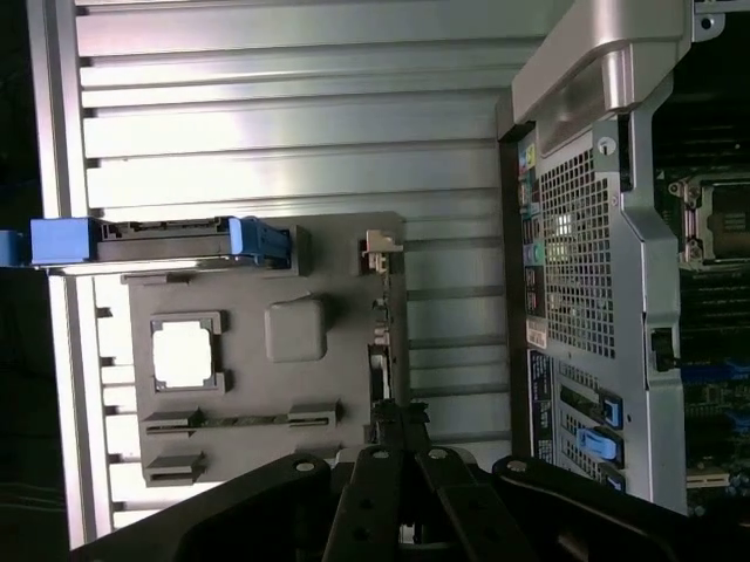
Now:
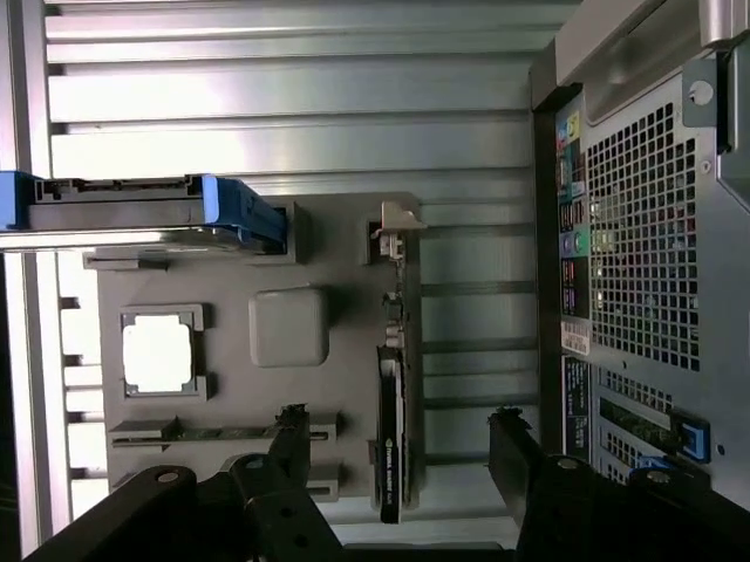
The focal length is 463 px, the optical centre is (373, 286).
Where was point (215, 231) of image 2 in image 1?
[237, 258]
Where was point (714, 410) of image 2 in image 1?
[624, 388]
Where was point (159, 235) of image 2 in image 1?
[195, 263]
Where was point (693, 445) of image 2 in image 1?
[611, 416]
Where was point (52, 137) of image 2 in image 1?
[87, 170]
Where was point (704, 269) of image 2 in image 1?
[615, 280]
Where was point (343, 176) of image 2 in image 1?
[338, 198]
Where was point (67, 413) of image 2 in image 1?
[104, 407]
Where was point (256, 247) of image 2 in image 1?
[265, 264]
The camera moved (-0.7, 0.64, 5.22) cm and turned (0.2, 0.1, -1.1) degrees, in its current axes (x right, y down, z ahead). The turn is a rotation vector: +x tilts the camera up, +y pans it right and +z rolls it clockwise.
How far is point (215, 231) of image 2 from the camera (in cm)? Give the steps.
In image 1: (237, 258)
Lens distortion: small
Corrected for the turn = (237, 258) rotated by (-0.2, -0.1, 1.1) degrees = (237, 257)
Disparity in y = 257 − 231 = 26 px
Pixels from centre = 257 − 286 = -29 px
Depth = (focal length × move down − pixels from centre × move ahead) ÷ disparity = (463 × 0.64 − (-29) × 5.22) ÷ 26 = (296.32 − (-151.38)) ÷ 26 = 447.7 ÷ 26 = 17.2 cm
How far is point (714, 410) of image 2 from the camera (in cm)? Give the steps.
In image 1: (624, 388)
Lens distortion: small
Corrected for the turn = (624, 388) rotated by (-0.2, -0.1, 1.1) degrees = (621, 394)
Disparity in x = 621 − 714 = -93 px
Pixels from centre = 621 − 373 = 248 px
Depth = (focal length × move right − pixels from centre × move ahead) ÷ disparity = (463 × (-0.7) − 248 × 5.22) ÷ (-93) = (-324.1 − 1294.56) ÷ (-93) = -1618.66 ÷ (-93) = 17.4 cm
